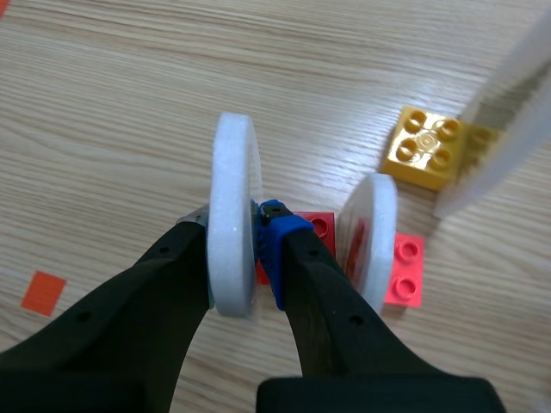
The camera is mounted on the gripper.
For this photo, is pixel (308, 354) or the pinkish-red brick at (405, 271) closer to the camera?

pixel (308, 354)

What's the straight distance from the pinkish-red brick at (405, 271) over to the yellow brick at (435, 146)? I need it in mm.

63 mm

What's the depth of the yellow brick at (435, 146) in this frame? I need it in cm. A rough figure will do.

17 cm

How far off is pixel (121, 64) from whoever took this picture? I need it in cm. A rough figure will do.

21 cm

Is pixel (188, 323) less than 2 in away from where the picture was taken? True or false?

false

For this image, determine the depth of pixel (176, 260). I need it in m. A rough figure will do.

0.09 m

